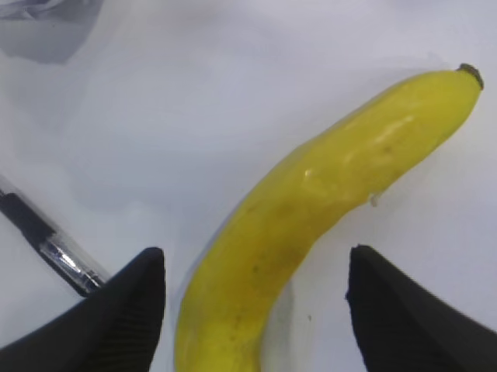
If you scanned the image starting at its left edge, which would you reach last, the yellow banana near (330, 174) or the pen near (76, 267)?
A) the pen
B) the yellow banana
B
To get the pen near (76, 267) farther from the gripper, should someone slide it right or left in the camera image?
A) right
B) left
B
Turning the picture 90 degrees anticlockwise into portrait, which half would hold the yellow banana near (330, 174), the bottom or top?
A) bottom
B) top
B
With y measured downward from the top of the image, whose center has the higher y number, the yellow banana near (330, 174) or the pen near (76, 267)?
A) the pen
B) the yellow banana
A
